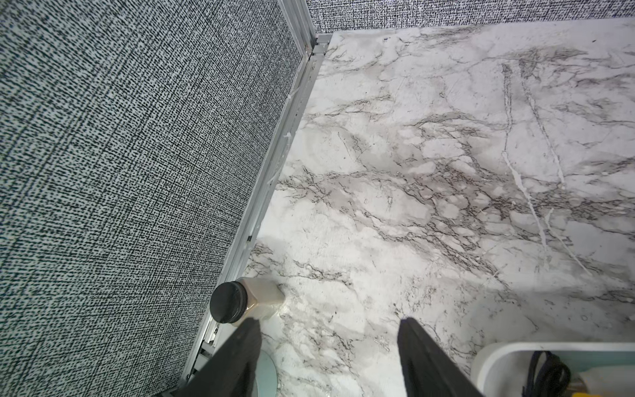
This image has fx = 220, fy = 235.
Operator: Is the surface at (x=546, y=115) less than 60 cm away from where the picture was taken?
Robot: Yes
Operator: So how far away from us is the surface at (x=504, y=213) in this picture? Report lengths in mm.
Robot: 293
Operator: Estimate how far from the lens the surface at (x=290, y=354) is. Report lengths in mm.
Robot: 313
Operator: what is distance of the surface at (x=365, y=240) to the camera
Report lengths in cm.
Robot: 33.2
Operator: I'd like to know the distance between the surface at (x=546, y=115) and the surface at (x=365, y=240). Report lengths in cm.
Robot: 30.6
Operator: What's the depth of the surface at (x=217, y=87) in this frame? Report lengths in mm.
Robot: 362
